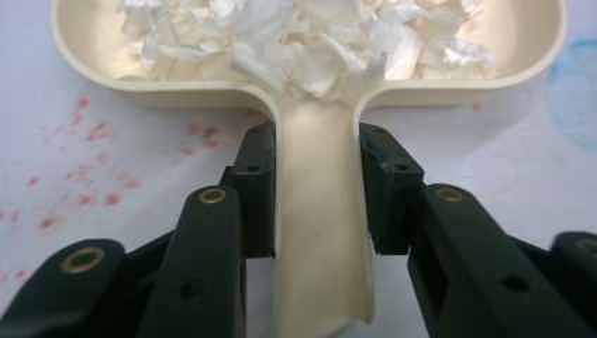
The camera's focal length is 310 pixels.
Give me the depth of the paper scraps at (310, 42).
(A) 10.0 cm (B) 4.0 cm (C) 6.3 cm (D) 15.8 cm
(A)
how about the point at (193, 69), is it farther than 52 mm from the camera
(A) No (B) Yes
(B)
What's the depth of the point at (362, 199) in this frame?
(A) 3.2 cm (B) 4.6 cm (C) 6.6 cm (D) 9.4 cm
(D)
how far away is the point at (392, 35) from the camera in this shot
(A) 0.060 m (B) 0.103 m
(B)
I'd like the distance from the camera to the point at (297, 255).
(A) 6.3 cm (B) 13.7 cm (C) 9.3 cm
(C)
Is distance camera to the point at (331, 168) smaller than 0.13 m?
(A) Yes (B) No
(A)
